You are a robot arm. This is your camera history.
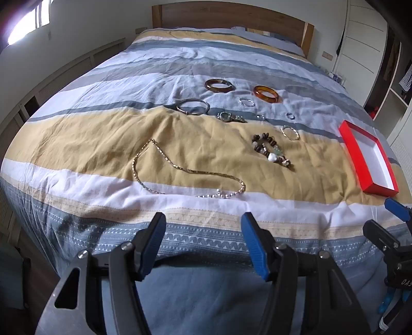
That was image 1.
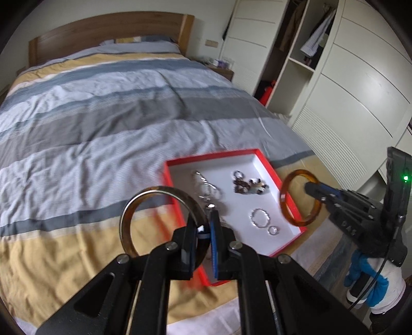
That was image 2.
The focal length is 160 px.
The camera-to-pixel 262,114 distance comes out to 53 cm.
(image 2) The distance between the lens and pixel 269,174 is 31 cm.
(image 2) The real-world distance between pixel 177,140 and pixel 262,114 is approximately 36 cm.
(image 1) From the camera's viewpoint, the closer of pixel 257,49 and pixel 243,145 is pixel 243,145.
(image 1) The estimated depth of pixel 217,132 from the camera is 26 cm.
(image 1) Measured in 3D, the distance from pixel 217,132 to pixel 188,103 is 12 cm.
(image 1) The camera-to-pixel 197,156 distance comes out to 22 cm.
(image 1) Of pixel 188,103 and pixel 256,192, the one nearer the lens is pixel 256,192.
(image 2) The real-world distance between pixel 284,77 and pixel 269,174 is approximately 136 cm.
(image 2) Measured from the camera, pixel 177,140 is 34 cm away.
